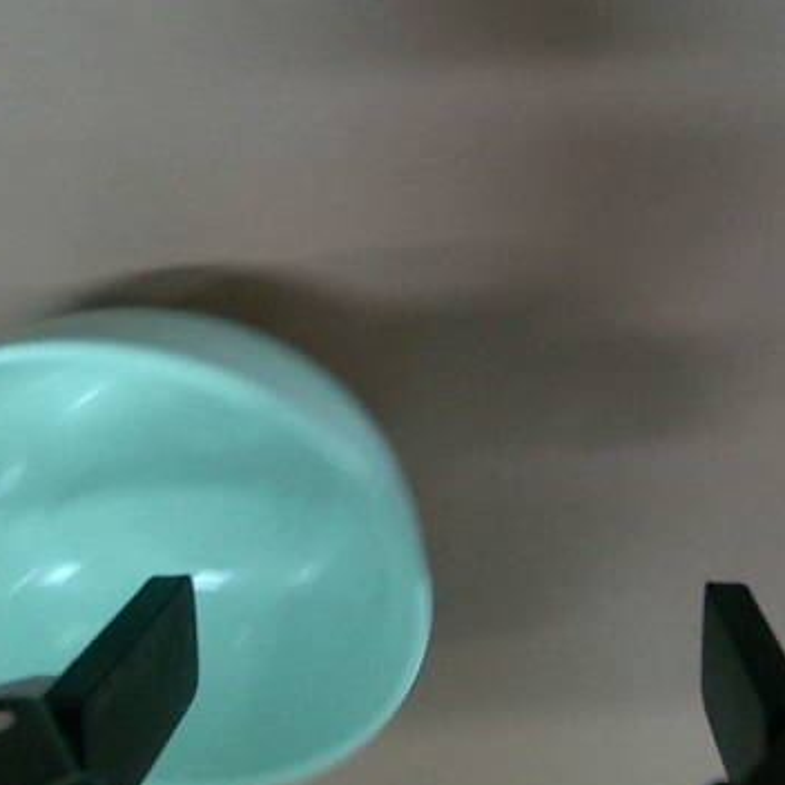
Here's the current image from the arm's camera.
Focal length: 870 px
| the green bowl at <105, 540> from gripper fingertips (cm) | 12 |
